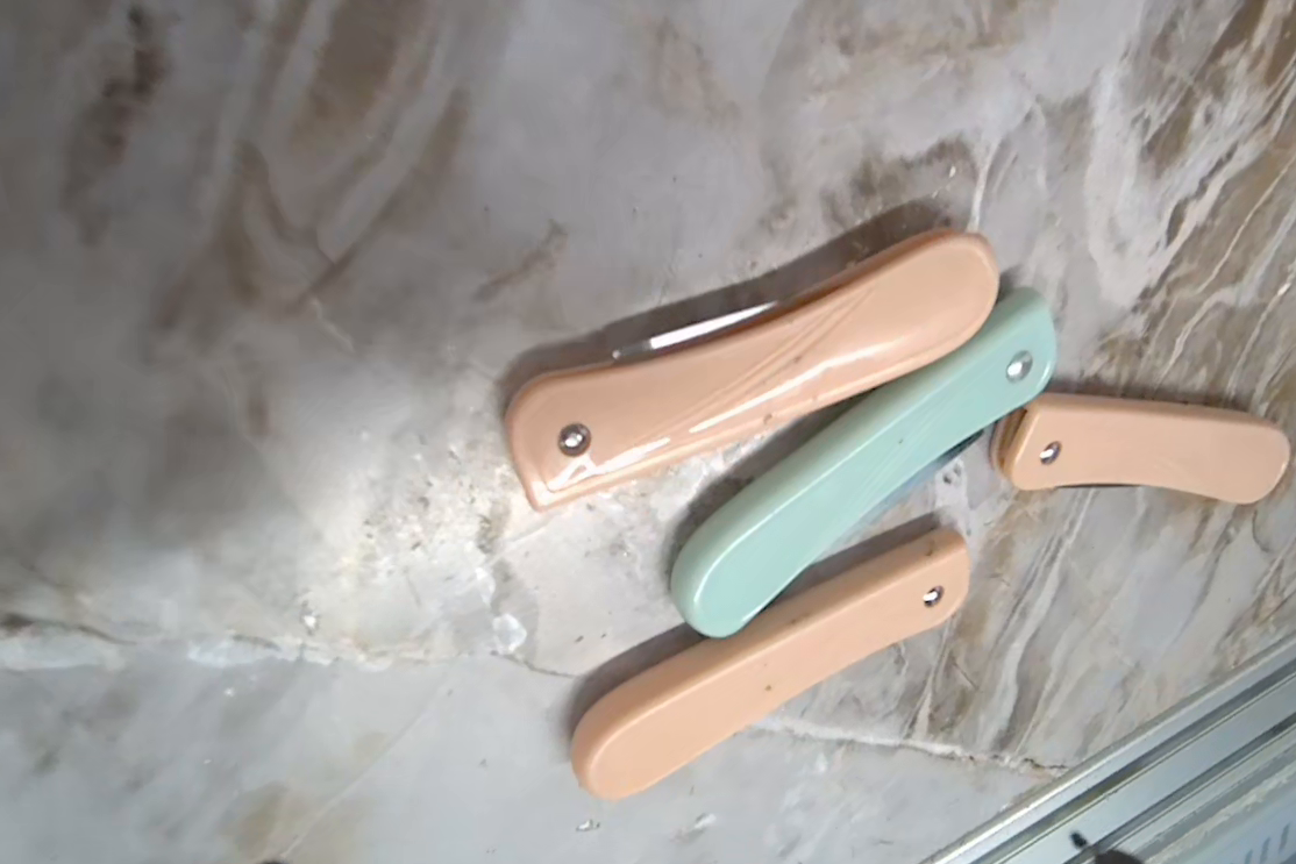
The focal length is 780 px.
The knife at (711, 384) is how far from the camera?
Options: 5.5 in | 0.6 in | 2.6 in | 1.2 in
5.5 in
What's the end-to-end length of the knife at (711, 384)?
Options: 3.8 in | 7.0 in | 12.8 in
3.8 in
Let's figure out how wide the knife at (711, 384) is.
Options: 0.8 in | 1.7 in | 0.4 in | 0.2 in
0.8 in
